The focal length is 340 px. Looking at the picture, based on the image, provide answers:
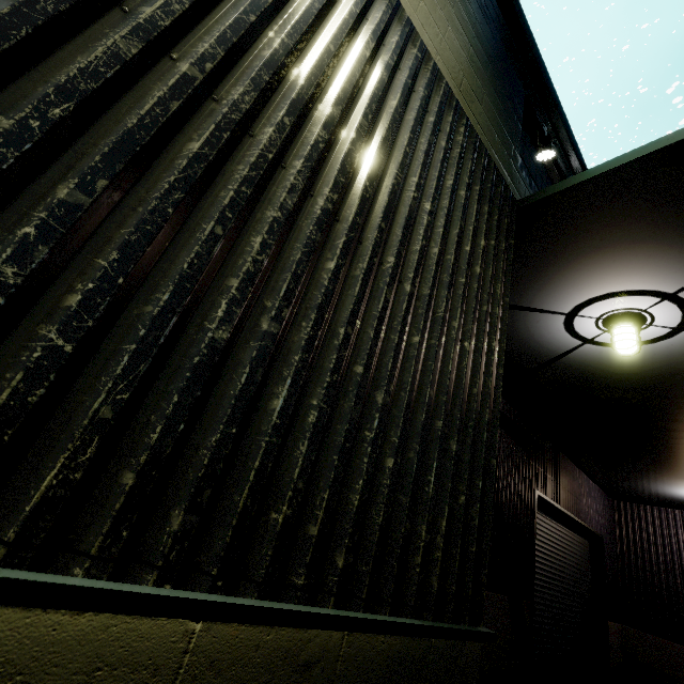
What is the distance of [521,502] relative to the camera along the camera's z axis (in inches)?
269

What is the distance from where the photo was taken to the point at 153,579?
2.95 ft

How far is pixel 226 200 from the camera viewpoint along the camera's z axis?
4.00 feet

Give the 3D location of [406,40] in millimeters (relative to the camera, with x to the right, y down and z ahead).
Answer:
(443, -2067, 2342)

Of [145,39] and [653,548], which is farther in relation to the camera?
[653,548]

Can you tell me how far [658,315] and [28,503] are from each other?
5.48 meters

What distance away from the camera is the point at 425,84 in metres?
2.43

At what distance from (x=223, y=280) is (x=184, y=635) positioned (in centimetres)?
103

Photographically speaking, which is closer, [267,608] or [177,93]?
[267,608]

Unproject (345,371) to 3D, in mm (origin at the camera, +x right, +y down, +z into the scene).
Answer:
(16, 127, 1478)

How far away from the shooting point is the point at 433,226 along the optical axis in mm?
2186

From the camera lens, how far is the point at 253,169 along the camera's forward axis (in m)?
1.32

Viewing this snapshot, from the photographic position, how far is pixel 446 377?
2.01 meters

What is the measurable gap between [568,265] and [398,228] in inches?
111

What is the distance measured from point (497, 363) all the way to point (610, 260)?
2173 millimetres

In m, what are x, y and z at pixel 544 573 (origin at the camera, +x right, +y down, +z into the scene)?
(4.56, 5.21, 7.70)

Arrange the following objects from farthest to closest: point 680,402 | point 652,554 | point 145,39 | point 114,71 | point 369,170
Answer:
point 652,554
point 680,402
point 369,170
point 145,39
point 114,71

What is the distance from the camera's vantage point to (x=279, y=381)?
1.25m

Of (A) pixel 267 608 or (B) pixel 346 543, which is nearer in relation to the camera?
(A) pixel 267 608

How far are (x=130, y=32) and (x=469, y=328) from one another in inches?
84.4

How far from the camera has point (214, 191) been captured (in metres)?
1.19

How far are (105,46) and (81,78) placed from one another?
15 cm

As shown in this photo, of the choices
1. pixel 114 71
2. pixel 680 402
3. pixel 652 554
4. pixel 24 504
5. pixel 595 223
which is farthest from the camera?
pixel 652 554
